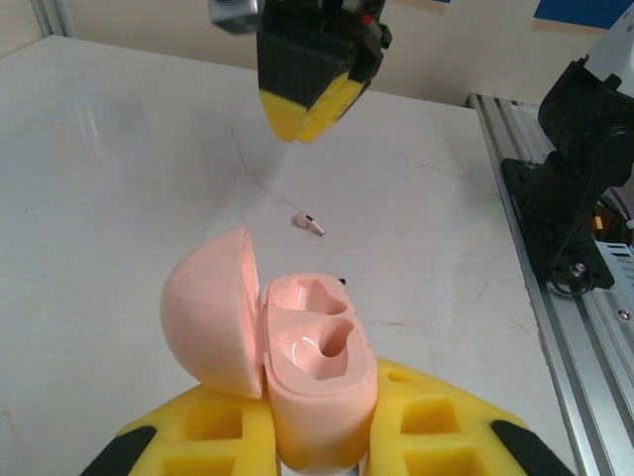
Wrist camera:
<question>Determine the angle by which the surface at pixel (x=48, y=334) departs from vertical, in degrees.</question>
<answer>90°</answer>
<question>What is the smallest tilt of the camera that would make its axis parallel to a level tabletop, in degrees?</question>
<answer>44°</answer>
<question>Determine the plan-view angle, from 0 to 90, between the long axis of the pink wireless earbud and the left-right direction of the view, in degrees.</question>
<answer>38°</answer>
